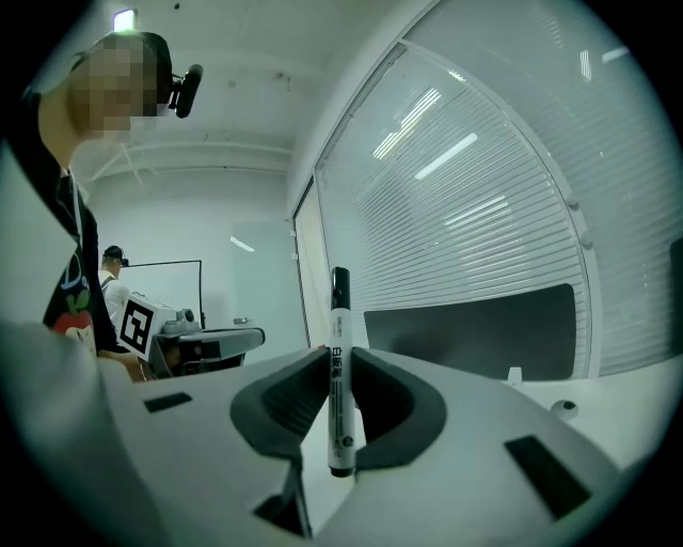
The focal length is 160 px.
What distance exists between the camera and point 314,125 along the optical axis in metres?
1.382

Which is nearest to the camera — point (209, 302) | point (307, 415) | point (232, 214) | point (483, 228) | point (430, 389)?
point (430, 389)

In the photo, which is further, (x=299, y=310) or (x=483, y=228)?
(x=299, y=310)

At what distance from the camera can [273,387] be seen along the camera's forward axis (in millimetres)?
56

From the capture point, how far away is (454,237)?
44.9 centimetres

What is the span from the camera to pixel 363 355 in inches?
3.80

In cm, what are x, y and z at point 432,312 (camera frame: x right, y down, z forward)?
(30.9, 14.1, 48.8)

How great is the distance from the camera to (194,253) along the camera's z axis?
167.0cm

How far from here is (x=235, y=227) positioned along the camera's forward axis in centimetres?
192.3

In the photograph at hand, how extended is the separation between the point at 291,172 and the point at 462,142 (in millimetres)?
2268

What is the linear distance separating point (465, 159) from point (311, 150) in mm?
1607

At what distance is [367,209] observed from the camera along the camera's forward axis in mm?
822

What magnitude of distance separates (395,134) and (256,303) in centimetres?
207.7

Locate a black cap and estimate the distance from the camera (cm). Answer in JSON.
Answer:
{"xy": [340, 287], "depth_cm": 13.3}

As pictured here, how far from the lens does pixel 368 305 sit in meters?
0.844

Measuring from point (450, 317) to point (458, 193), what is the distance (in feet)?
1.290

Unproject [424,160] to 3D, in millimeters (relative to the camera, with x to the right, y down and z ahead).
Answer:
(322, -422, 508)

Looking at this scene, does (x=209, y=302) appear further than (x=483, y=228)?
Yes
